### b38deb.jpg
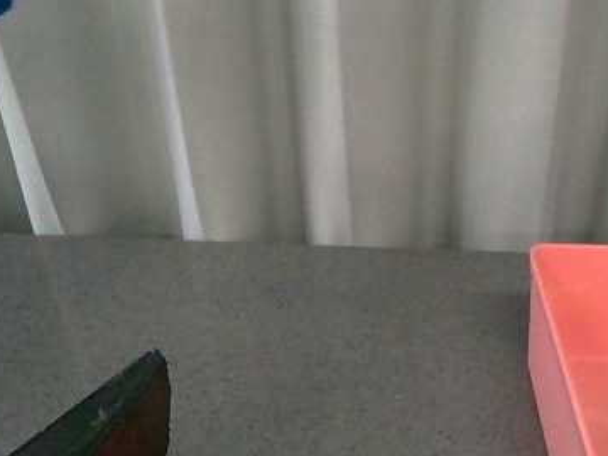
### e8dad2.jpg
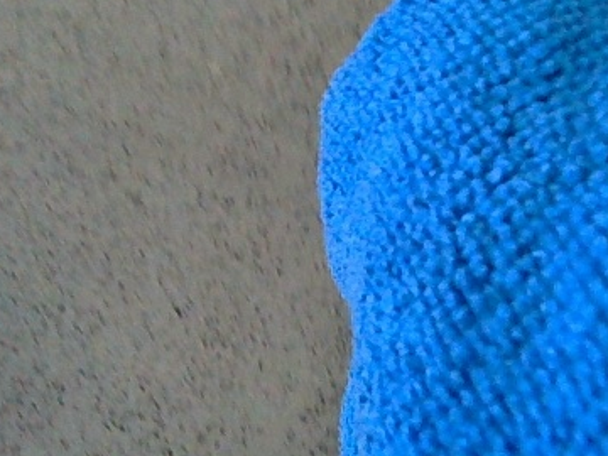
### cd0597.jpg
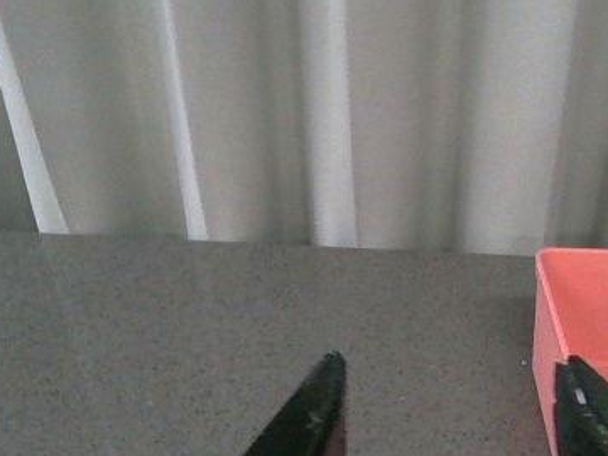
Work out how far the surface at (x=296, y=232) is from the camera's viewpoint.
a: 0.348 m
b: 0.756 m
b
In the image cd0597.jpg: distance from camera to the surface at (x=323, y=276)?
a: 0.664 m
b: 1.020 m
a
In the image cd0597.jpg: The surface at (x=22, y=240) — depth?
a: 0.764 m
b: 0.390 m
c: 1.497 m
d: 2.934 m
a
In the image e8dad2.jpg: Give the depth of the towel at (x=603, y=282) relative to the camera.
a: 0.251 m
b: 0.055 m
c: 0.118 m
b
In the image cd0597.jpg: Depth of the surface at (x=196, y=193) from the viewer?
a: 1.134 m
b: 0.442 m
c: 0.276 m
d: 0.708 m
d
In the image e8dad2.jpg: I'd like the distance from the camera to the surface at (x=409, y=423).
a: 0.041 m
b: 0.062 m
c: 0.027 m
b
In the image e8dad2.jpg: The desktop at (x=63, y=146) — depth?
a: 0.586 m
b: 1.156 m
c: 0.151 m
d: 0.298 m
d
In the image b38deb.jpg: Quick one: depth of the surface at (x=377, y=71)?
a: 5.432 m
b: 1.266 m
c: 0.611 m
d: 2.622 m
c
